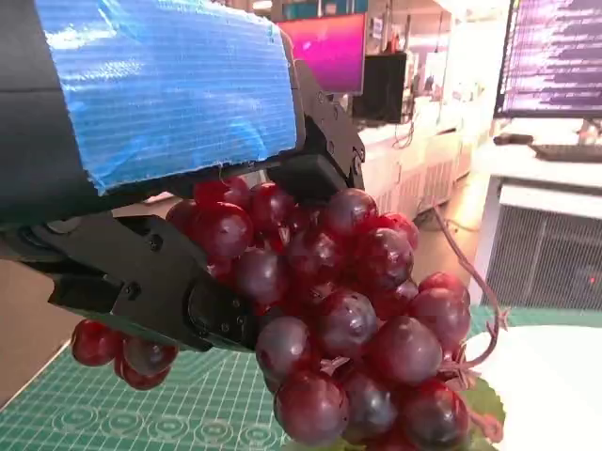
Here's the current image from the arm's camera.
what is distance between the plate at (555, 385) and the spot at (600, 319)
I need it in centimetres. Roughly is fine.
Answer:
17
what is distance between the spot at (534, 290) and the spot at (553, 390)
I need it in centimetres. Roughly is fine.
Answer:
107
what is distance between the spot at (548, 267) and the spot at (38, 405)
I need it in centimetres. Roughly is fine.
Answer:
128
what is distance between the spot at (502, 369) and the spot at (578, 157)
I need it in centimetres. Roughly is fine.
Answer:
108
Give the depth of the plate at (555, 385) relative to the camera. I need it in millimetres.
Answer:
259
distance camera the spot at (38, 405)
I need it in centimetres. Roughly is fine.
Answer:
26
